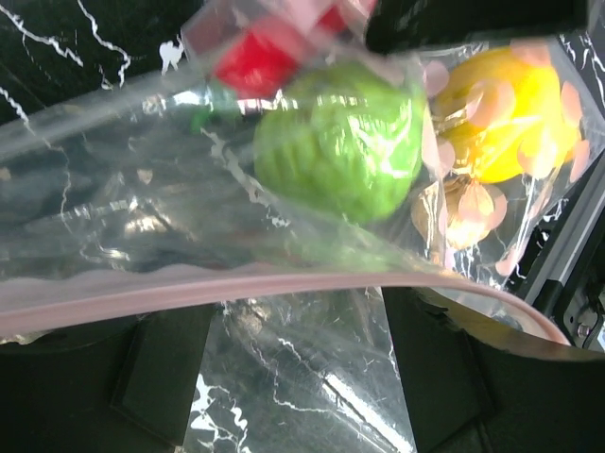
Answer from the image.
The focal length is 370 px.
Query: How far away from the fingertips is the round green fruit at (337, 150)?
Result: about 55 mm
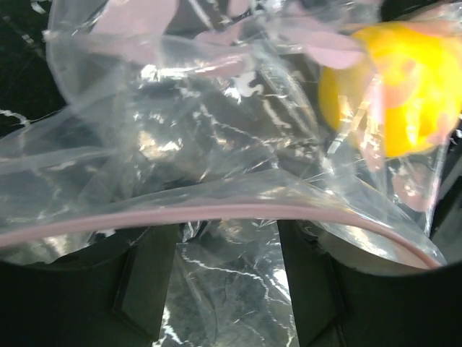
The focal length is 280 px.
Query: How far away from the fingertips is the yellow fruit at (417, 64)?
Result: about 128 mm
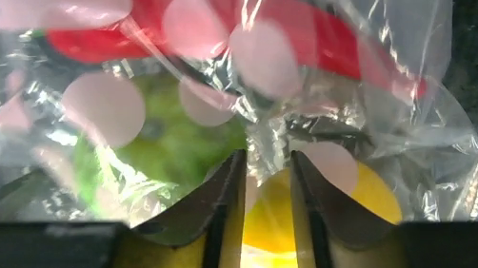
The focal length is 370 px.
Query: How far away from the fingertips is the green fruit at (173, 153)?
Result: about 40 mm
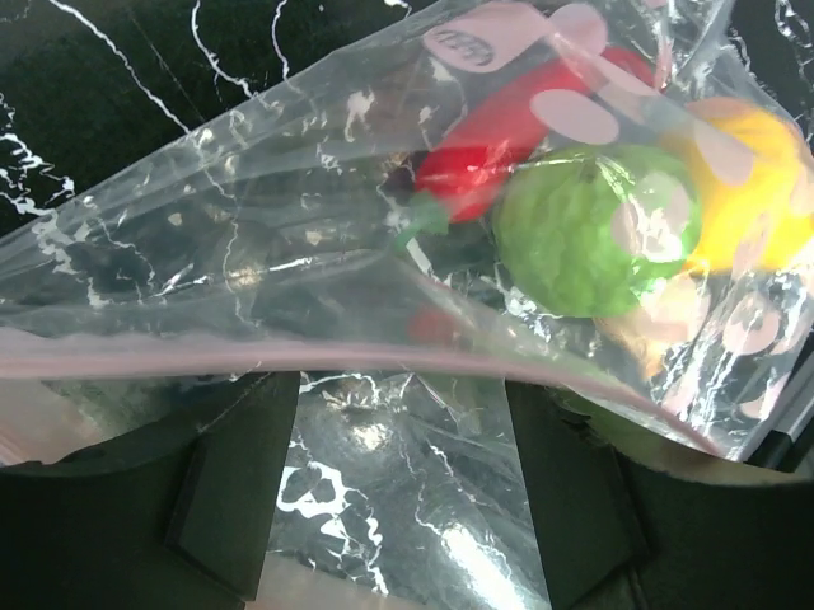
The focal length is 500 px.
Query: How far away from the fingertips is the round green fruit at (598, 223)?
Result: about 102 mm
